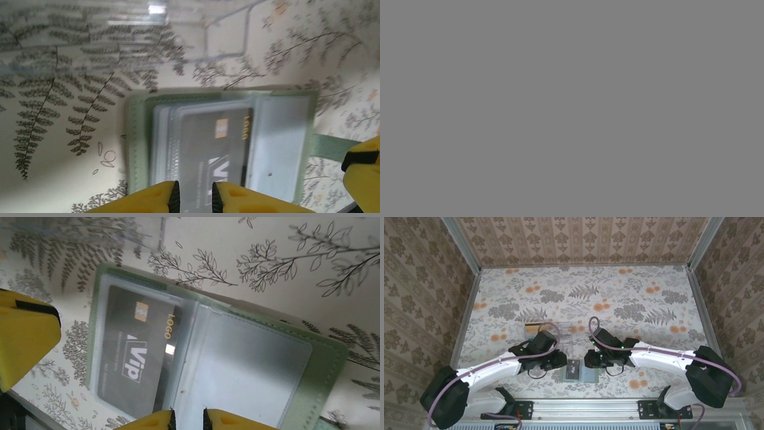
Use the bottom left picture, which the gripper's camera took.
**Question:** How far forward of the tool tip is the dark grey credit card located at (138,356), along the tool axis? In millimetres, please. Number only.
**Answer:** 71

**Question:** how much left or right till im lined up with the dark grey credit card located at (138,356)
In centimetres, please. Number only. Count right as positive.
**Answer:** -3.3

